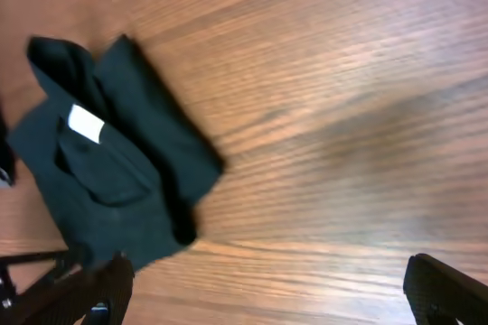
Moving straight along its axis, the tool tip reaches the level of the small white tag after 18cm.
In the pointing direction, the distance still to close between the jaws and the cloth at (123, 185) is 17cm.
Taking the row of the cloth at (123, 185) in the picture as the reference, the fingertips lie below it.
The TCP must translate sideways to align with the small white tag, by 17cm to the left.
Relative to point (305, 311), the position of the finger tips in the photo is higher.
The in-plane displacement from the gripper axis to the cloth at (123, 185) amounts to 14cm to the left and 6cm down.
